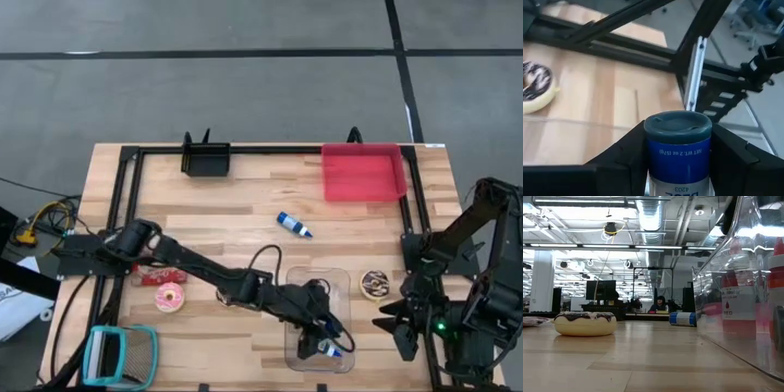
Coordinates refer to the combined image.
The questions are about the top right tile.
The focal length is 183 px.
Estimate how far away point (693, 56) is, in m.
0.38
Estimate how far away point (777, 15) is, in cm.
300.7
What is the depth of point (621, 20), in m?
0.33
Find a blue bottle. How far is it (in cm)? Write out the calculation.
Position in the image: (677, 148)
Edges: (648, 153), (709, 153)
Apparent size = 709 - 648 = 61 px
Real size ≈ 2.7 cm
Distance = focal length * real size / apparent size = 183 * 2.7 / 61 = 8.1 cm
